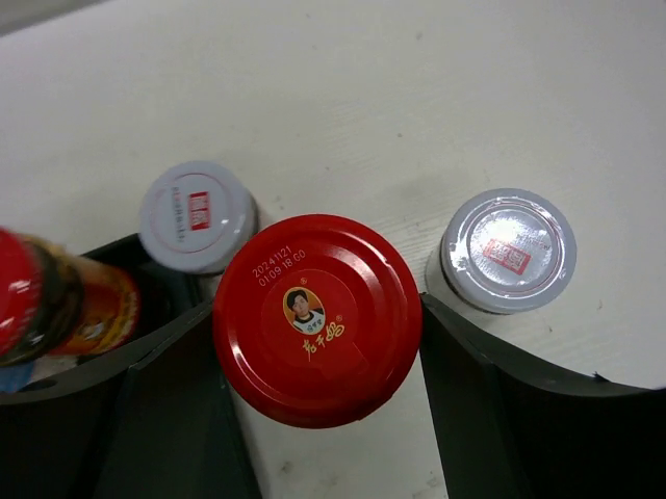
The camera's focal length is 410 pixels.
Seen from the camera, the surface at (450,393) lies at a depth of 10.8cm.
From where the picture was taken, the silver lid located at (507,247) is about 19.6cm away.
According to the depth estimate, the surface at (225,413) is 28.4cm from the camera.
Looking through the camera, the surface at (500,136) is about 30.7cm away.
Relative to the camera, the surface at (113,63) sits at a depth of 36.2cm.
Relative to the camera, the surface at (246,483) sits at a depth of 27.0cm.
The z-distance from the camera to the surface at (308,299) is 12.2cm.
